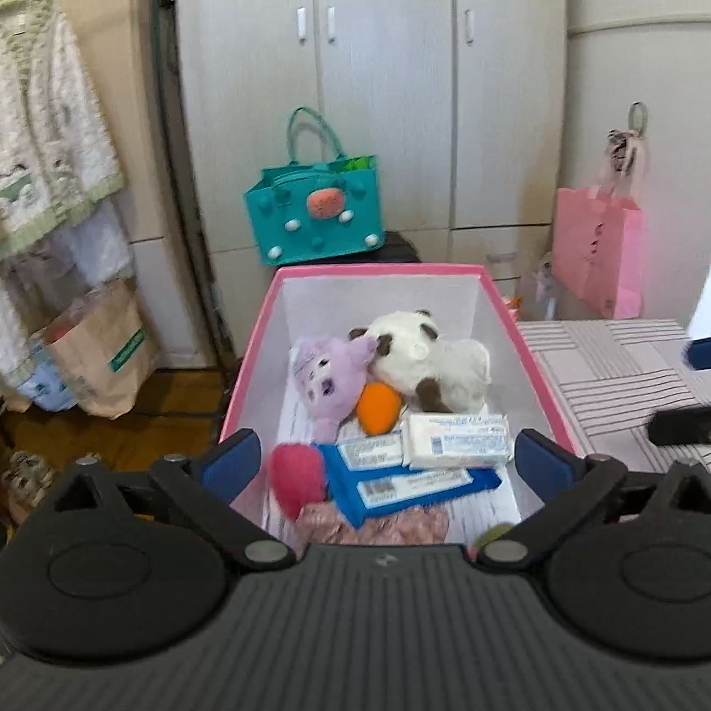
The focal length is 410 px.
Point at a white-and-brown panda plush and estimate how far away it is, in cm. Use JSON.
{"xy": [443, 376], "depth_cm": 35.4}
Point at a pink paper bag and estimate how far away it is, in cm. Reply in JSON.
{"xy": [598, 226], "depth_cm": 85.5}
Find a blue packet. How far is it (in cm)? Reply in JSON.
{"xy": [370, 482], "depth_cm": 28.3}
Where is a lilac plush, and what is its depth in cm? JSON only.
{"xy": [330, 368], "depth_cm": 34.1}
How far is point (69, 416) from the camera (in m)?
1.192
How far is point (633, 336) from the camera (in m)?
0.487
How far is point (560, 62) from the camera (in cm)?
89.0
